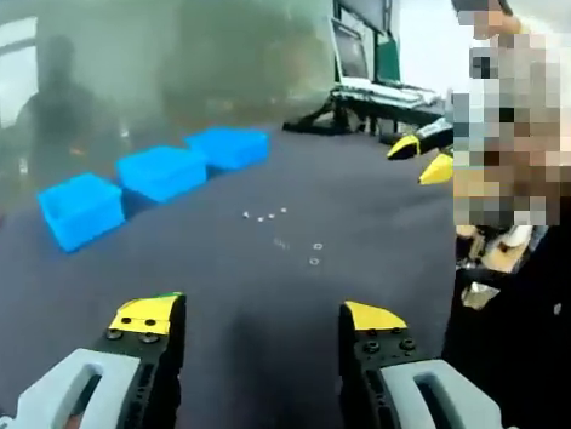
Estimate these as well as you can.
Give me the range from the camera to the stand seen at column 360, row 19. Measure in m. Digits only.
0.713

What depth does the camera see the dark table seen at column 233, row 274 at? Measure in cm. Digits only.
25.4

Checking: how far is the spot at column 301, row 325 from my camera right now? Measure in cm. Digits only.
20.2

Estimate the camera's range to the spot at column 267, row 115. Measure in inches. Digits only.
38.5

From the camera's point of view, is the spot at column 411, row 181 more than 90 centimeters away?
No

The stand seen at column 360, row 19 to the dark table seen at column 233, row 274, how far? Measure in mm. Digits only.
952

